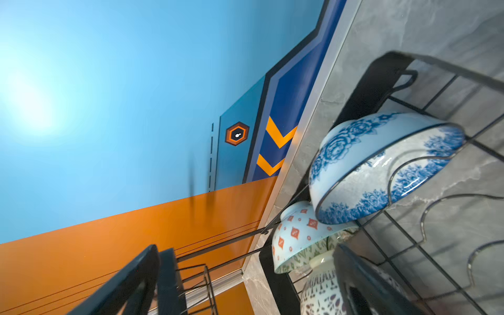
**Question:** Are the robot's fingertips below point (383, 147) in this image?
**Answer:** yes

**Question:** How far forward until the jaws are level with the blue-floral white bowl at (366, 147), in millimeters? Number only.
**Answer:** 42

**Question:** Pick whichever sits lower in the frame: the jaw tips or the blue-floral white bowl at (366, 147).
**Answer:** the jaw tips

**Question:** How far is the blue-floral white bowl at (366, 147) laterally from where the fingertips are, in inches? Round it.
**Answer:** right 3

